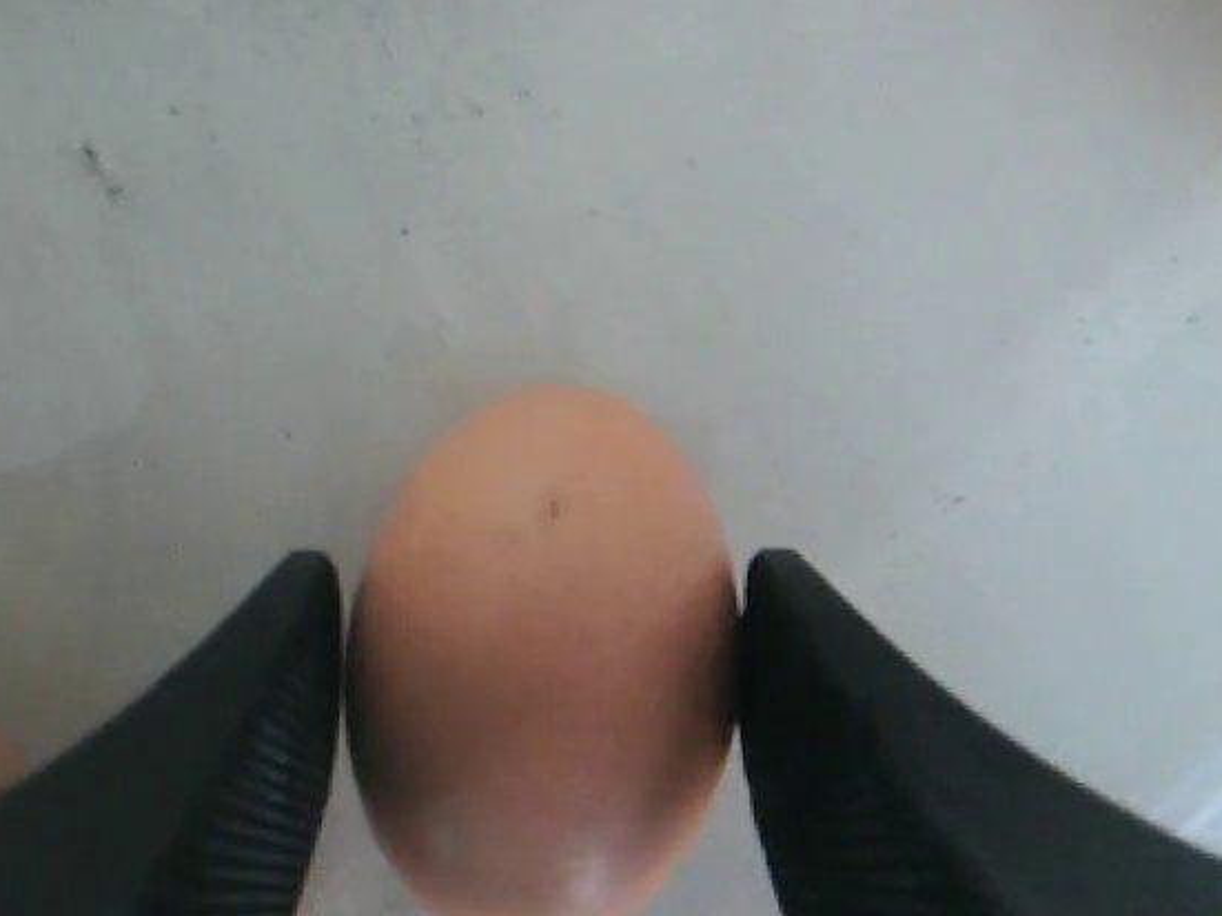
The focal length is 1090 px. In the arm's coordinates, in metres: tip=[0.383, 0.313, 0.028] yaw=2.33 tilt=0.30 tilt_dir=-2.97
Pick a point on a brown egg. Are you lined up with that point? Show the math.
Brown egg: at (537, 650)
Where the gripper would land: (547, 626)
Error right in the image ≈ -0.004 m
Error up in the image ≈ 0.003 m
Image right, in the arm's axes = (cos(yaw), sin(yaw)) = (cos(2.33), sin(2.33)) = (-0.688, 0.725)
Image up, in the arm's axes = (-sin(yaw), cos(yaw)) = (-0.725, -0.688)
Move = error right · image right + error up · image up = -0.004 · (-0.688, 0.725) + 0.003 · (-0.725, -0.688) = (0.001, -0.005) m
Target = tip + move = (0.383, 0.313) + (0.001, -0.005) = (0.384, 0.308) m
Distance to move = √(0.001² + (-0.005)²) = 0.005 m
Lined up (within 0.02 m)? 0.005 < 0.02, so yes
